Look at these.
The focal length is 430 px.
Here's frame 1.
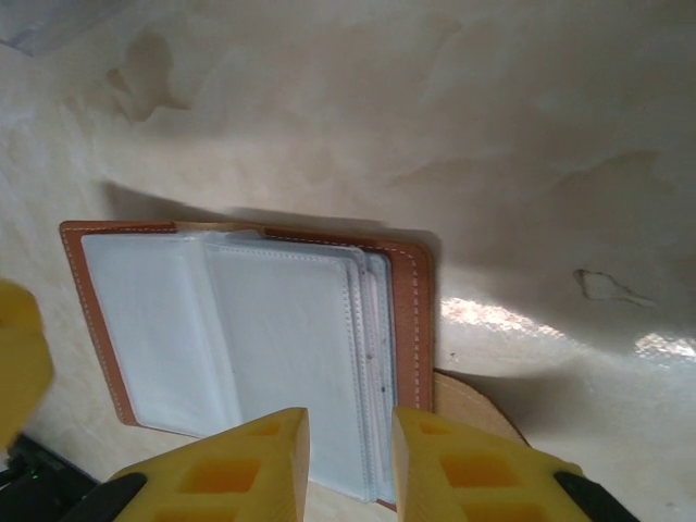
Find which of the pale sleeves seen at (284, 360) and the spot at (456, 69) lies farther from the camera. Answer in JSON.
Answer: {"value": "pale sleeves seen at (284, 360)"}
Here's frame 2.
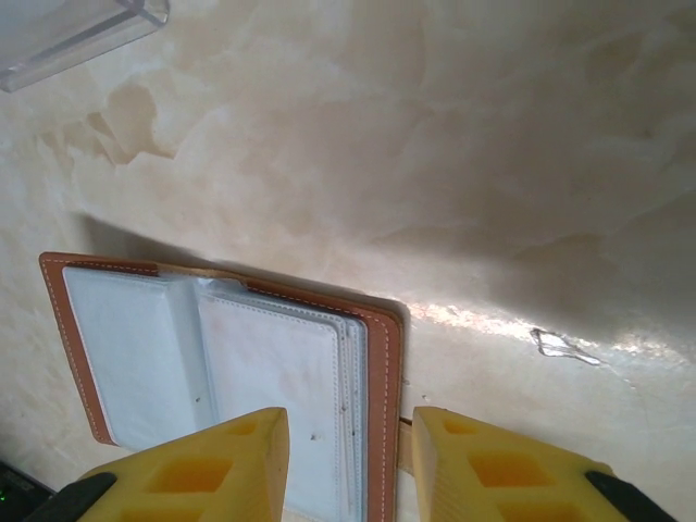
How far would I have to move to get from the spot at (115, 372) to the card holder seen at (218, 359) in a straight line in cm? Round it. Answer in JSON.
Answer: {"value_cm": 6}
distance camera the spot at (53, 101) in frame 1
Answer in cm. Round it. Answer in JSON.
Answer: {"value_cm": 19}
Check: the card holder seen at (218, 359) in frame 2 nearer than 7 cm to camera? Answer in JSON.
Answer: {"value": false}
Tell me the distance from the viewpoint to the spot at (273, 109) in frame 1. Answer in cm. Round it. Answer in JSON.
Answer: {"value_cm": 13}
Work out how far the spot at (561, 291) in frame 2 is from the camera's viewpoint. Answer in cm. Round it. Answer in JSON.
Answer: {"value_cm": 11}
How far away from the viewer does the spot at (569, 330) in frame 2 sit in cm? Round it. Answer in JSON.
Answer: {"value_cm": 11}
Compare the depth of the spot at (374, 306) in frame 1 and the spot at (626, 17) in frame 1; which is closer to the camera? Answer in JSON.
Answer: {"value": "spot at (626, 17) in frame 1"}
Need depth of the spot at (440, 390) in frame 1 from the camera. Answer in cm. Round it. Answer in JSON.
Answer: {"value_cm": 13}
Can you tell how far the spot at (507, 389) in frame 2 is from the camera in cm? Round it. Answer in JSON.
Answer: {"value_cm": 12}
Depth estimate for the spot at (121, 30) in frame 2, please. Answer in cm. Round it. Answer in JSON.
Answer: {"value_cm": 14}
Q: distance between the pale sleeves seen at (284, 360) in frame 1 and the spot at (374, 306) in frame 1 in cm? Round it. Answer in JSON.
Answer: {"value_cm": 4}
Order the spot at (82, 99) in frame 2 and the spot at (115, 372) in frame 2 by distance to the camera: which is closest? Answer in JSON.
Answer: {"value": "spot at (82, 99) in frame 2"}
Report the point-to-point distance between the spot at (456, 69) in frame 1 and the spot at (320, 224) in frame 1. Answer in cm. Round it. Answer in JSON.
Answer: {"value_cm": 6}
